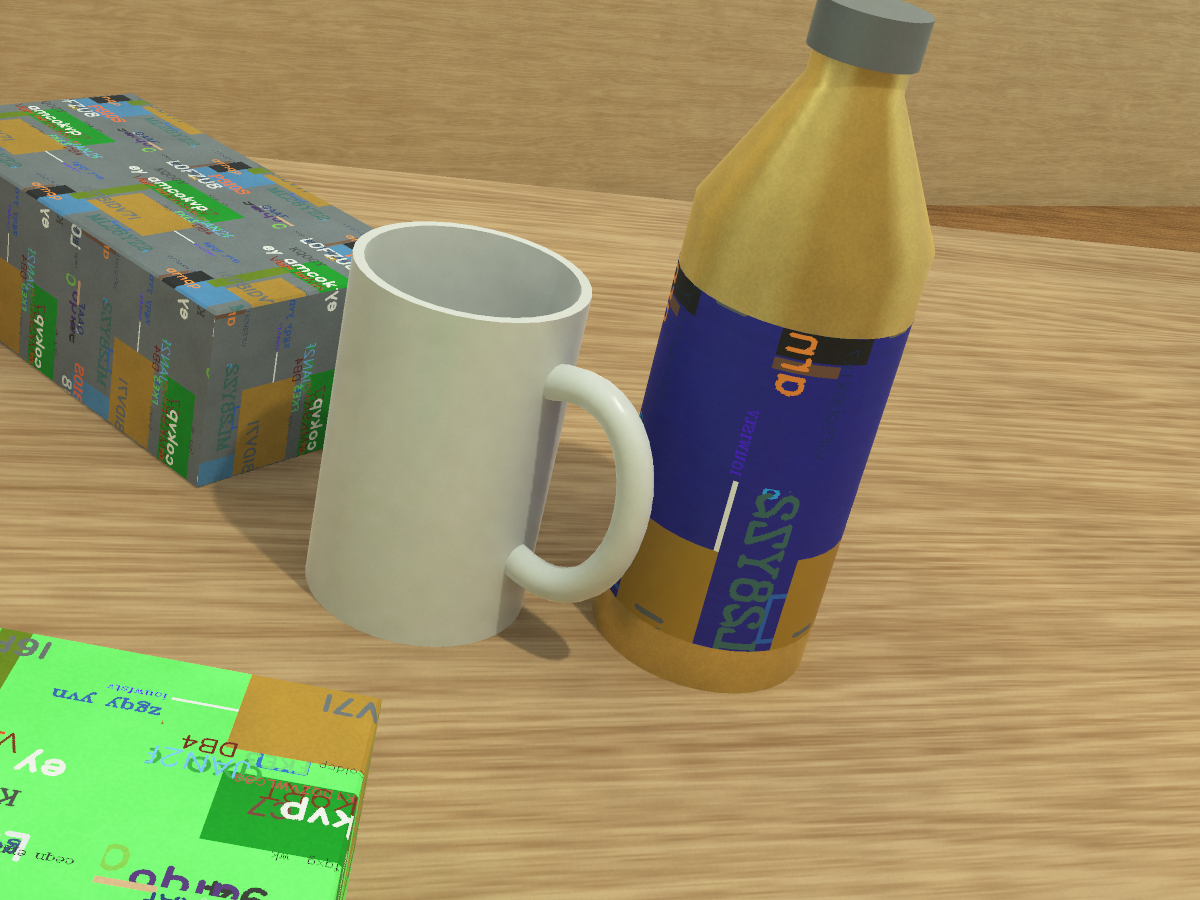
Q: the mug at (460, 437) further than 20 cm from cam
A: Yes.
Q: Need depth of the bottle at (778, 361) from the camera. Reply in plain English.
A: In this image, the depth of the bottle at (778, 361) is roughly 41.8 cm.
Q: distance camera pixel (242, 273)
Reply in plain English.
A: The z-distance from the camera to pixel (242, 273) is 50.4 cm.
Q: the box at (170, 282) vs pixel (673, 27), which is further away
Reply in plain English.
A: As for the box at (170, 282) and pixel (673, 27), the farther away is pixel (673, 27).
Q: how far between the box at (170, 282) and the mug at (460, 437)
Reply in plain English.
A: In the real scene, the box at (170, 282) and the mug at (460, 437) are separated by 12.1 cm, point to point.
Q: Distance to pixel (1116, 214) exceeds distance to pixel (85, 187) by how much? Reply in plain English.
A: The camera's distance to pixel (1116, 214) is greater than its distance to pixel (85, 187) by 355.8 cm.
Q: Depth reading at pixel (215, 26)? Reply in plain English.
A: From the lens, pixel (215, 26) is about 275.0 cm away.
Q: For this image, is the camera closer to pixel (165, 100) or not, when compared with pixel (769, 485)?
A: No.
